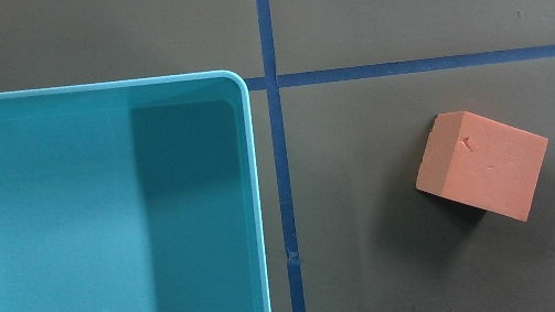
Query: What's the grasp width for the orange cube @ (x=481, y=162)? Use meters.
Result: The width across the orange cube @ (x=481, y=162) works out to 0.078 meters.
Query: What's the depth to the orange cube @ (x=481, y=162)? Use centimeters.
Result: From the lens, the orange cube @ (x=481, y=162) is about 35.1 centimeters away.
